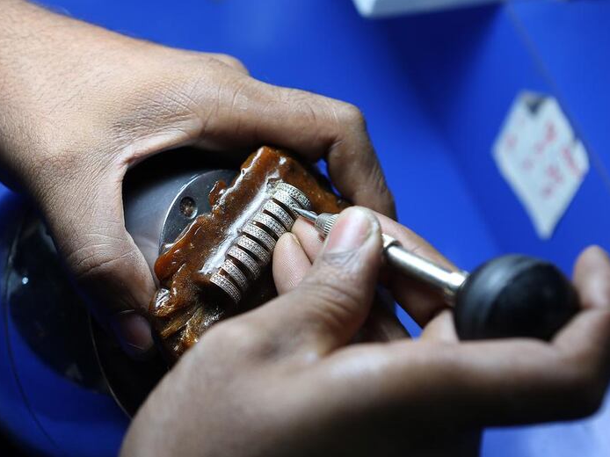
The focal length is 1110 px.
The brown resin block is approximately 3.7 cm in width.
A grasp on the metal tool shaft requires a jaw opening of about 0.7 cm.
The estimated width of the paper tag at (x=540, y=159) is 4.5 cm.
